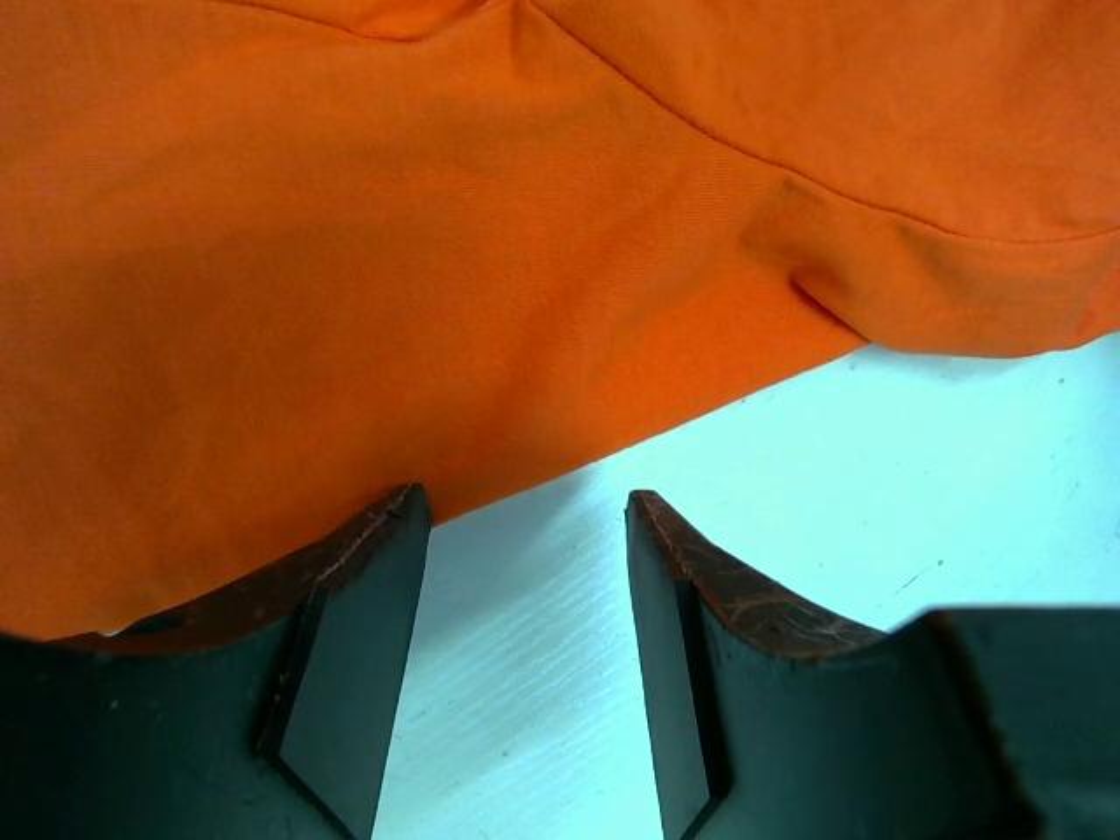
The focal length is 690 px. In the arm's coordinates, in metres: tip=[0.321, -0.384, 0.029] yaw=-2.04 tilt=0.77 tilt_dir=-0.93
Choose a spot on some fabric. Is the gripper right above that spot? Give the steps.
Fabric: at (336, 252)
Where the gripper would land: (508, 492)
Gap right in the image ~ -0.035 m
Gap up in the image ~ 0.053 m
Image right, in the arm's axes = (cos(yaw), sin(yaw)) = (cos(-2.04), sin(-2.04)) = (-0.452, -0.892)
Image up, in the arm's axes = (-sin(yaw), cos(yaw)) = (0.892, -0.452)
Move = gap right * image right + gap up * image up = -0.035 * (-0.452, -0.892) + 0.053 * (0.892, -0.452) = (0.063, 0.007) m
New position = tip + move = (0.321, -0.384) + (0.063, 0.007) = (0.384, -0.377) m
Distance to move = sqrt(0.063**2 + 0.007**2) = 0.063 m
Lined up (within 0.02 m)? 0.063 >= 0.02, so no
